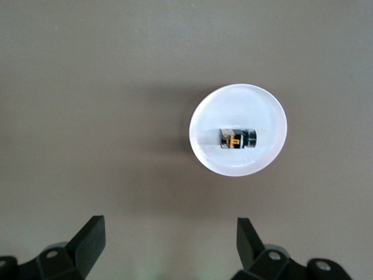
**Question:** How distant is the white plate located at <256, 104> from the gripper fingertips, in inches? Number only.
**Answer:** 12.8

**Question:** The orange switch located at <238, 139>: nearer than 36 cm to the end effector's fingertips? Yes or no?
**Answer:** yes

